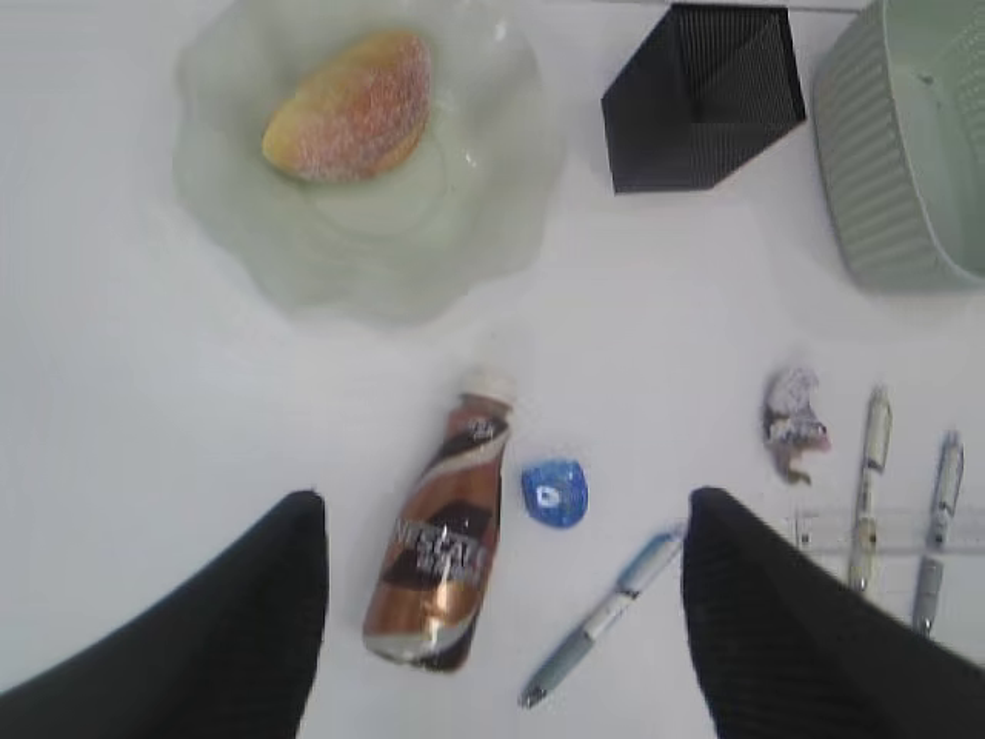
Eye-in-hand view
Which way is the bottle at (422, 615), left or right of the gripper jaws?

left

Which way is the blue-grey pen at (662, 550), left or right of the gripper jaws?

right

For pointing straight at the blue-grey pen at (662, 550), is the needed shift up or down in the camera frame?

down

For this image, determine the depth of the bottle. No need to be exact.

38 centimetres

what's the forward distance to the blue-grey pen at (662, 550) from the fingertips along the gripper's axis
No need to be exact.

29 centimetres

How much higher or lower than the tool line is the bottle, as seen by the wrist camera? No need to be exact.

down: 19 centimetres

